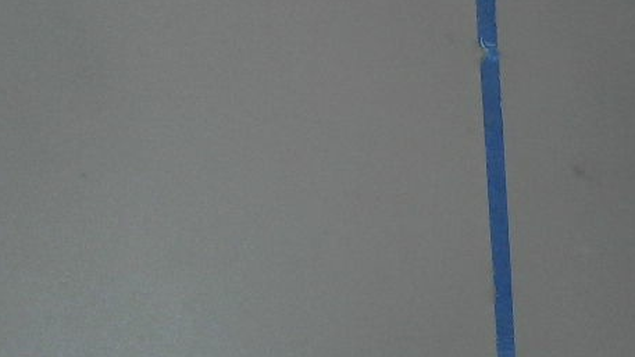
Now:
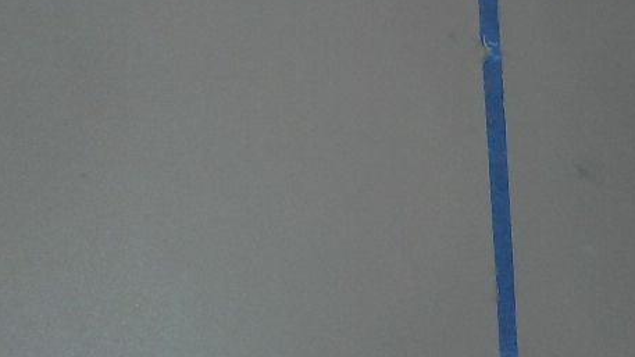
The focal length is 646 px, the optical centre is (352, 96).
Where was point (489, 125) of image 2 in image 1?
[487, 126]
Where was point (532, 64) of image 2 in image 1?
[530, 65]
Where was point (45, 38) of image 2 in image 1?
[45, 39]
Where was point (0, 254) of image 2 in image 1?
[0, 254]
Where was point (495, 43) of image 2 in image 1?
[492, 44]
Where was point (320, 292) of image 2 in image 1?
[318, 292]
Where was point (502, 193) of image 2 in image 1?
[499, 194]
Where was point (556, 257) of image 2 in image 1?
[553, 257]
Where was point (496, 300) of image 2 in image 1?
[494, 300]
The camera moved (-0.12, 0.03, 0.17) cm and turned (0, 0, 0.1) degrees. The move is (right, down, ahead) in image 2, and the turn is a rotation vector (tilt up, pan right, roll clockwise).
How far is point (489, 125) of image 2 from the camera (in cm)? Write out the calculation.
Match in image 1: (487, 126)
Lens distortion: small
With the camera's turn undone = (487, 126) rotated by (0, 0, -0.1) degrees = (487, 126)
Shift in x = 487 - 489 = -2 px, too small to triangulate
Depth ≈ 33.1 cm
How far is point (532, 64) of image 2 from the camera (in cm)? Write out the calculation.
Match in image 1: (530, 65)
Lens distortion: small
With the camera's turn undone = (530, 65) rotated by (0, 0, -0.1) degrees = (530, 65)
Shift in x = 530 - 532 = -2 px, too small to triangulate
Depth ≈ 32.8 cm
